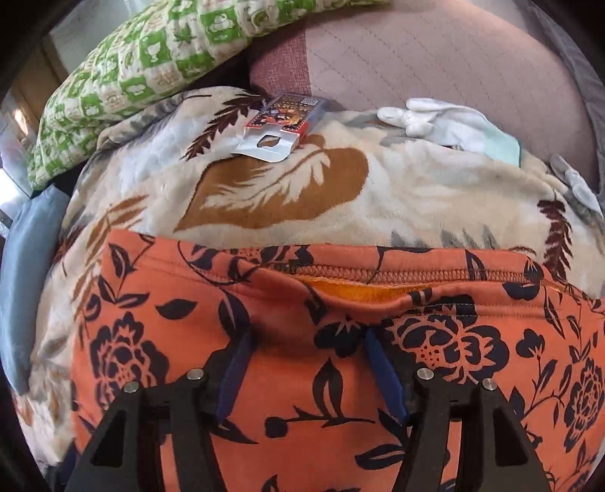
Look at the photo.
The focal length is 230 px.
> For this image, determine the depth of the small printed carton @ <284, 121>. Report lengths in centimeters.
19.6 cm
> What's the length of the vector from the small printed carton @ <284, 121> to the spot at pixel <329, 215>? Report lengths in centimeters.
11.9 cm
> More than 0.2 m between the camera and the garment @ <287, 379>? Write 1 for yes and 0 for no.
0
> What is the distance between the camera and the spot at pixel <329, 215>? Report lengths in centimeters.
15.9 cm
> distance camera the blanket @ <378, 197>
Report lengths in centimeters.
15.7 cm
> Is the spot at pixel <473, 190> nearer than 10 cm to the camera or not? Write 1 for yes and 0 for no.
0
